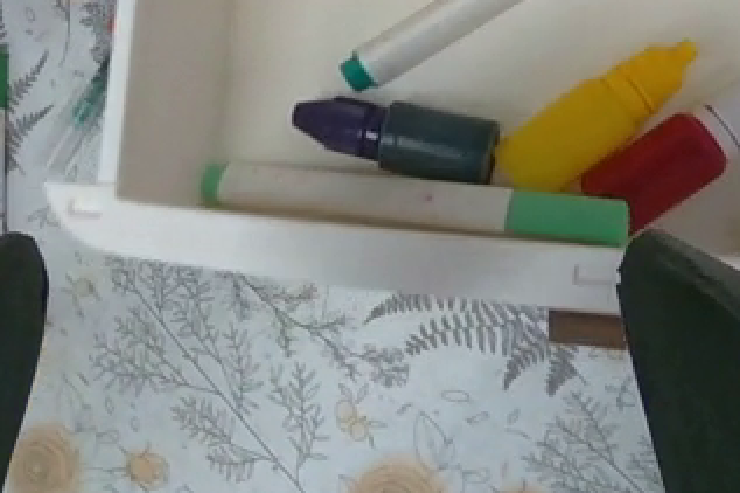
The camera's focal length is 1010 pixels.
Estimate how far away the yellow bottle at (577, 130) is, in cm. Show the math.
Real span ≈ 6.2 cm
Edge pixels: (508, 181), (695, 45)
Span in the image = √((695 − 508)² + (181 − 45)²) = 231 px
Depth = focal length × real span ÷ span in the image = 1010 × 6.2 ÷ 231 = 27.1 cm
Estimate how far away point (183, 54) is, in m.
0.282
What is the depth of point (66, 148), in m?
0.500
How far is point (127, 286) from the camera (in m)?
0.484
